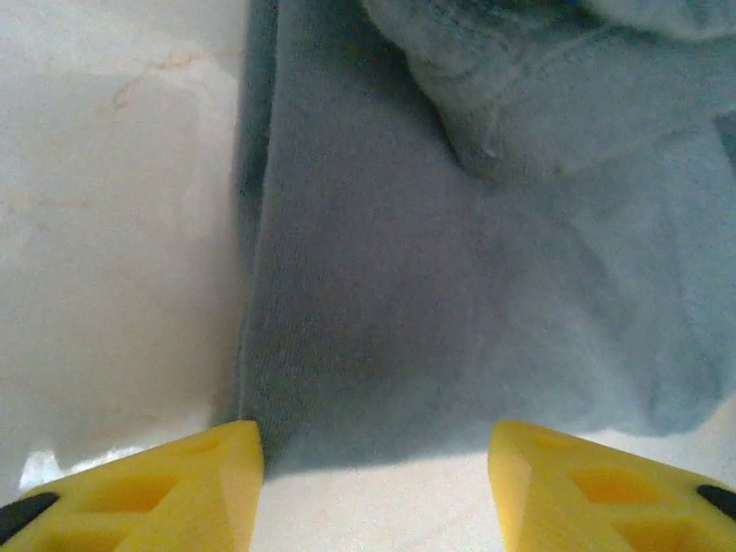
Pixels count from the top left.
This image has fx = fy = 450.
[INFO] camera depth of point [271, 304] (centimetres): 9.8
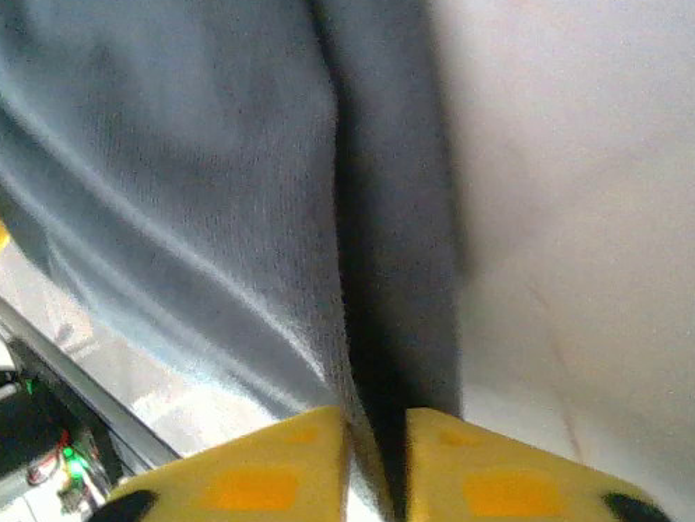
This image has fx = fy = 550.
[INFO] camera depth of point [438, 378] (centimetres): 10.4
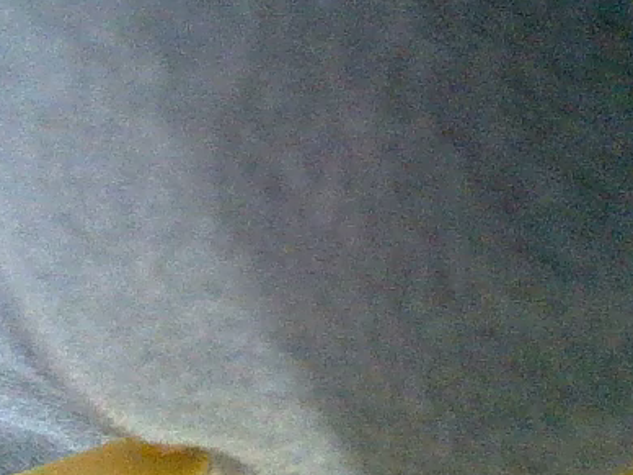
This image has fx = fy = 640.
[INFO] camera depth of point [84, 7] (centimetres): 6.2
